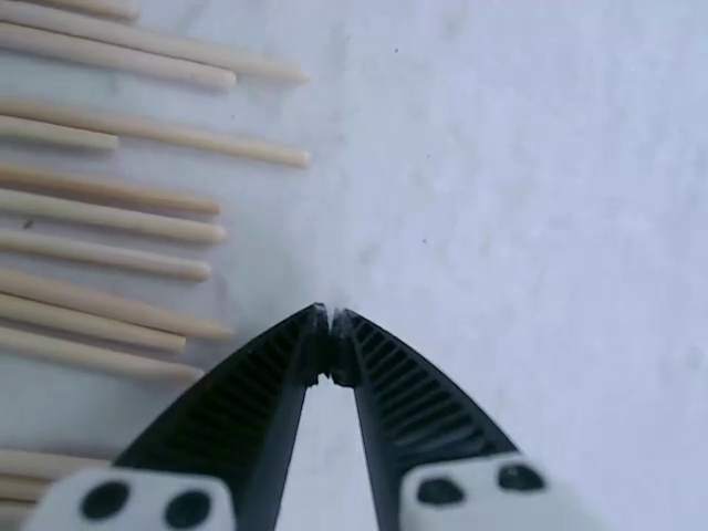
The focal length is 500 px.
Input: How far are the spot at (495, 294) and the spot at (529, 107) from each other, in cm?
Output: About 6.1 cm.
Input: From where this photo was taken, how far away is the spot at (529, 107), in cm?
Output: About 16.1 cm.
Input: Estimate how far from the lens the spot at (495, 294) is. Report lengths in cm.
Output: About 15.4 cm.
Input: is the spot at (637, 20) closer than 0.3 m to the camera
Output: Yes.
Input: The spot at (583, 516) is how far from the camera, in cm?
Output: About 7.1 cm.
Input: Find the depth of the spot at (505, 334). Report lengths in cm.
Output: About 15.4 cm.
